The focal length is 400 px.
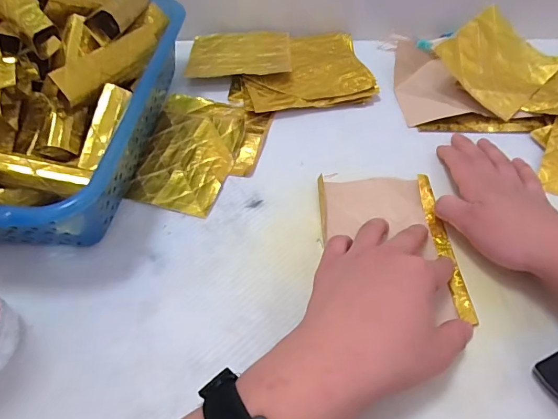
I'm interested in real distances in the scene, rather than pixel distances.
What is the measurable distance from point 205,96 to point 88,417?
0.354 metres

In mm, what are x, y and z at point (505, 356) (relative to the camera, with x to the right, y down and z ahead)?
(167, 108, 294)

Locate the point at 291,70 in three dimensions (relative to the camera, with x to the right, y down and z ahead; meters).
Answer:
(0.015, -0.168, 0.490)

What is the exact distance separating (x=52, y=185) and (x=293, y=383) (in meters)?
0.232

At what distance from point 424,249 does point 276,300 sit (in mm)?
135

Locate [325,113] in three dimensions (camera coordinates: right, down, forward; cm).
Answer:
(5.4, -11.1, 46.5)

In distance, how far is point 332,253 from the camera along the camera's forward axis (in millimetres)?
303

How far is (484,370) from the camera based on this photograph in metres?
0.287

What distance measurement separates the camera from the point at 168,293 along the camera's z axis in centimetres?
33.2

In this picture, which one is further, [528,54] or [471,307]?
[528,54]

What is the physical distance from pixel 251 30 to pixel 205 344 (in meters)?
0.443

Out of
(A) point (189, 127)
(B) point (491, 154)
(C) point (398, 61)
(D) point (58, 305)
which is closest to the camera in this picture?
(D) point (58, 305)

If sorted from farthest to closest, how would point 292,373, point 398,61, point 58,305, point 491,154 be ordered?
1. point 398,61
2. point 491,154
3. point 58,305
4. point 292,373

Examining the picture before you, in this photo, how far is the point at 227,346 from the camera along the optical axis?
0.305 m

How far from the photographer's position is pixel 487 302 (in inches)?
12.54

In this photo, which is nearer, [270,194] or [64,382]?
[64,382]

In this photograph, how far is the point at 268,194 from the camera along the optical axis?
39.6cm

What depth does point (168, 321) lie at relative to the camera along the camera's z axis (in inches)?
12.53

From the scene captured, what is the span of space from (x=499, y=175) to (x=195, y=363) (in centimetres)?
30.7

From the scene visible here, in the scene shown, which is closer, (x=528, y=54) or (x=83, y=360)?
(x=83, y=360)

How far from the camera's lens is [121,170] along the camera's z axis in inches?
14.56

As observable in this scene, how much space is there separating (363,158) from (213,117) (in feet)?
0.569

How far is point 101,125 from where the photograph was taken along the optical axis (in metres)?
0.355
